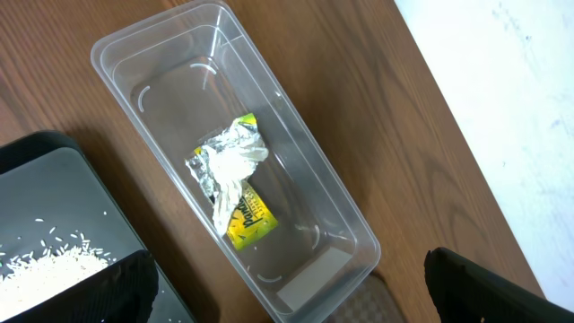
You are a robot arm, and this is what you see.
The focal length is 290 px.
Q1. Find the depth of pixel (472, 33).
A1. 422mm.

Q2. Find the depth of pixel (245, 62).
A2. 304mm.

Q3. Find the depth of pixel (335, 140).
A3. 423mm.

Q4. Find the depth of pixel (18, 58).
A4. 297mm.

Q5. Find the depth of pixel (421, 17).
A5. 471mm.

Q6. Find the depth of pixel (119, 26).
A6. 335mm.

